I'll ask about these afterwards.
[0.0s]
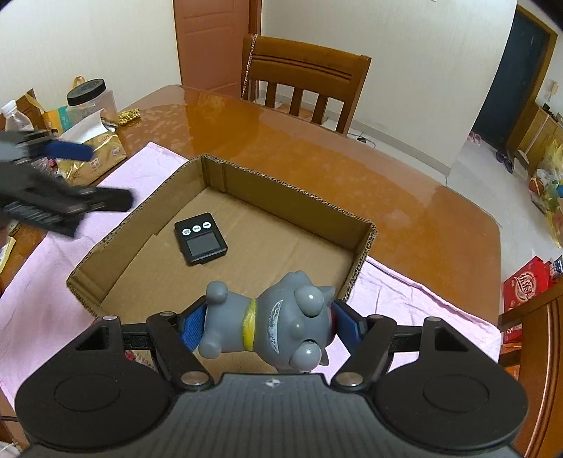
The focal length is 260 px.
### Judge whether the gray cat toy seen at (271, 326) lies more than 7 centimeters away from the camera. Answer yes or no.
Yes

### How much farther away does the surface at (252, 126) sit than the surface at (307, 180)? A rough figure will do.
The depth gap between the surface at (307, 180) and the farther surface at (252, 126) is 9 centimeters.

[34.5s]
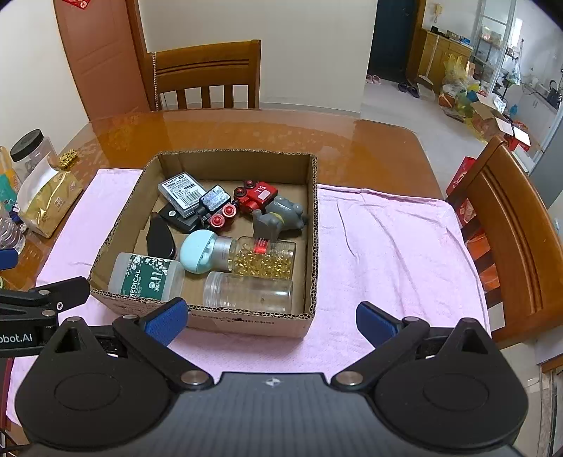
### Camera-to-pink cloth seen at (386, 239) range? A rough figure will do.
In this image, the depth of the pink cloth seen at (386, 239) is roughly 36 centimeters.

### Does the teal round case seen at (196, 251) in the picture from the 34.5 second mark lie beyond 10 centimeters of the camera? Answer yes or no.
Yes

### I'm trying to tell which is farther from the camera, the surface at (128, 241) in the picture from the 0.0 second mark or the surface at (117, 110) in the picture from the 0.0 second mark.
For the surface at (128, 241) in the picture from the 0.0 second mark versus the surface at (117, 110) in the picture from the 0.0 second mark, the deeper object is the surface at (117, 110) in the picture from the 0.0 second mark.

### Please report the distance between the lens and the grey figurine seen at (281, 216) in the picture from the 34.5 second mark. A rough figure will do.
Measured from the camera, the grey figurine seen at (281, 216) in the picture from the 34.5 second mark is 32 centimeters away.

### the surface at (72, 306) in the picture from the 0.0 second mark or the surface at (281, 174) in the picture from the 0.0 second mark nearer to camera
Looking at the surface at (72, 306) in the picture from the 0.0 second mark and the surface at (281, 174) in the picture from the 0.0 second mark, the camera sits closer to the surface at (72, 306) in the picture from the 0.0 second mark.

